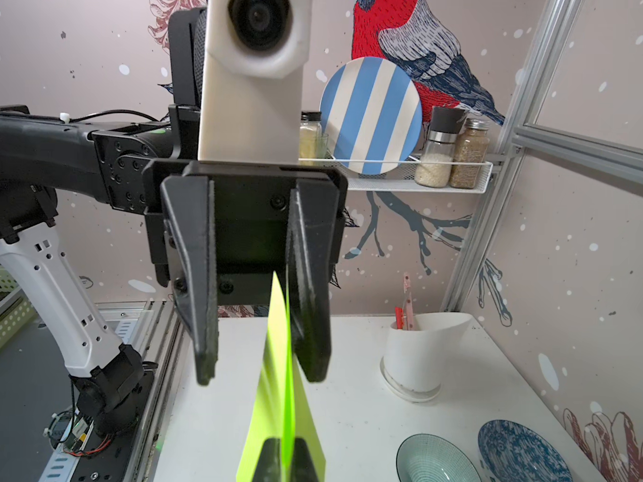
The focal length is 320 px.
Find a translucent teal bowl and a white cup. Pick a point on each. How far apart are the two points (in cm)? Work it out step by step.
Translucent teal bowl: at (436, 471), depth: about 46.9 cm
White cup: at (417, 350), depth: about 53.8 cm
Gap across the image: about 15.2 cm
Depth gap = 53.8 - 46.9 = 6.9 cm
Distance = sqrt(gap across the image^2 + depth gap^2) = sqrt(15.2^2 + 6.9^2) = 16.7 cm
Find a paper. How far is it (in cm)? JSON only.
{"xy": [282, 419], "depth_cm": 8.7}
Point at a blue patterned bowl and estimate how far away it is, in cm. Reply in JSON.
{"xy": [527, 471], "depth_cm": 48.8}
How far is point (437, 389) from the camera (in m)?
0.60
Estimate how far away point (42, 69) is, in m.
0.56
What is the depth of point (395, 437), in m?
0.54
